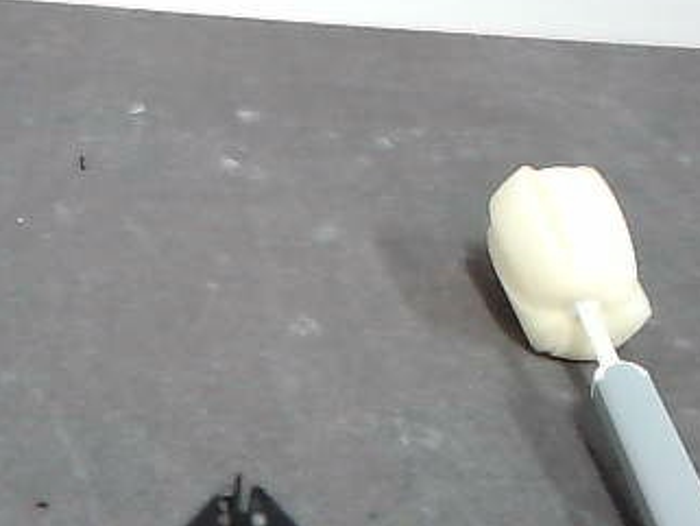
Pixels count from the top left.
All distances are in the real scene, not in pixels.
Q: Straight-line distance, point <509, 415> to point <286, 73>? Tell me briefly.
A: 347 millimetres or so.
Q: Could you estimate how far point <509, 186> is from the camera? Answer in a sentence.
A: Its depth is about 430 millimetres.
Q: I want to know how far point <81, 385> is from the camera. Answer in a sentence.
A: The depth is 335 millimetres.
